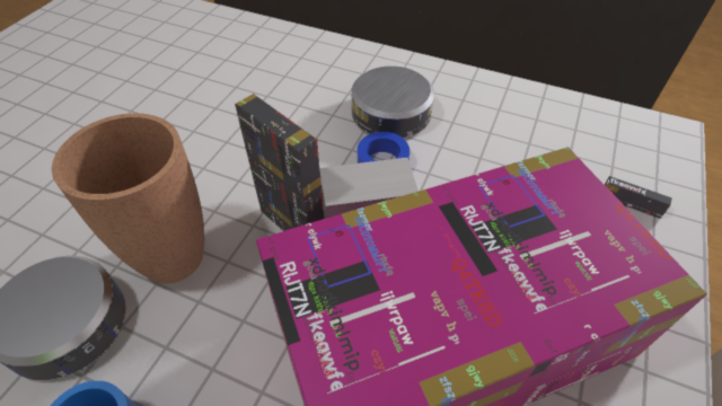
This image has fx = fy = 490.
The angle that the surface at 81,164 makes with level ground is 89°.
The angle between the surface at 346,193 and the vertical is 90°.
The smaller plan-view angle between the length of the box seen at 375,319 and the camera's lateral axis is 21°.
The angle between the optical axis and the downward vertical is 40°.
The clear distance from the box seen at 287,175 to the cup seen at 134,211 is 4.4cm.
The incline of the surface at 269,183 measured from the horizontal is 90°.
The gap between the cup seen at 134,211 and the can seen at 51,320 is 1.3cm.
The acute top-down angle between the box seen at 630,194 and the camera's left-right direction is 29°.
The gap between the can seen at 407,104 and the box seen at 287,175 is 12.1cm.
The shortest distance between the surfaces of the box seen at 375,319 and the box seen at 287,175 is 3.5cm.
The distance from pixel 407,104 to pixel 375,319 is 26.7cm.
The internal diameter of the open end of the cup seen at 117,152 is 7.0cm.
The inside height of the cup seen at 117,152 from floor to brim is 11.9cm.
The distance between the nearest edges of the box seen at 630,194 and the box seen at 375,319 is 7.3cm.
